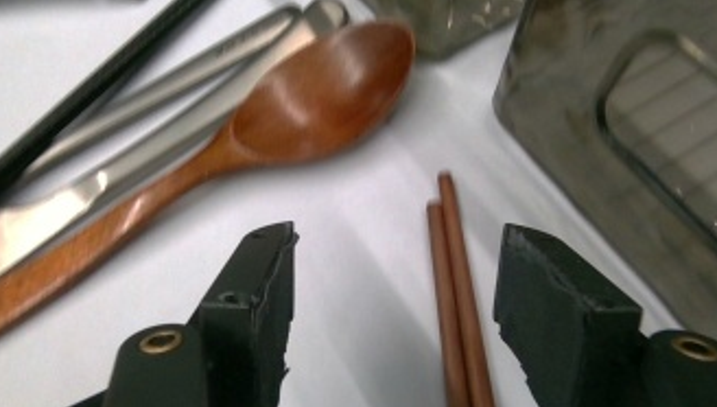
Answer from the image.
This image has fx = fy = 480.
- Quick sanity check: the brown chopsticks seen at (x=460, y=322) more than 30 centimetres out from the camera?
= No.
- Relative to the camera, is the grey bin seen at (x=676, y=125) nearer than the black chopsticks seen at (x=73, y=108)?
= Yes.
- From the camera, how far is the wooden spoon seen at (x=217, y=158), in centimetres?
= 14.5
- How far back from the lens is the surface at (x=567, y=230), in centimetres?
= 14.1
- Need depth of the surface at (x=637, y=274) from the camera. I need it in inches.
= 5.2
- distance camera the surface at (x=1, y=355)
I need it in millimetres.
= 132
